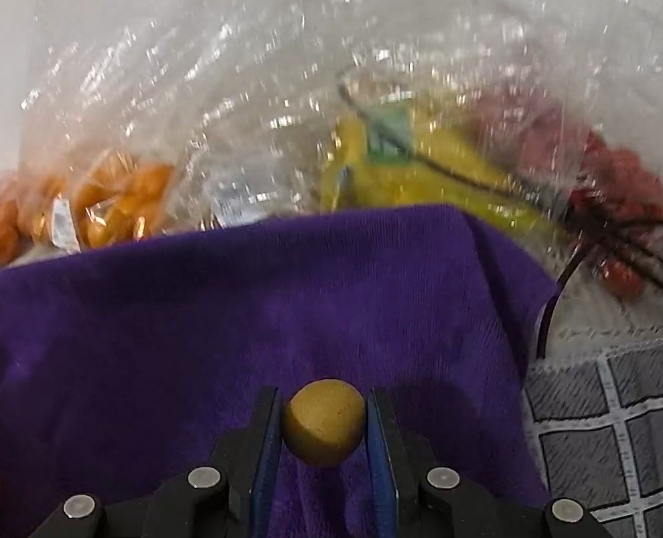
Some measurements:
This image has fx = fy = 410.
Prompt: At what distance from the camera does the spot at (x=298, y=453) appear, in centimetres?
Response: 11 cm.

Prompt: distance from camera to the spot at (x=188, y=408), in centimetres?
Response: 17 cm.

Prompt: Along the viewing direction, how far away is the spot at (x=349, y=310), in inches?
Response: 7 in.

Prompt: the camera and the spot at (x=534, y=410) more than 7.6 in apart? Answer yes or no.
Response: No.

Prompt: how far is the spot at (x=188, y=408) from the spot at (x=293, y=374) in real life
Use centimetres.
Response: 5 cm.

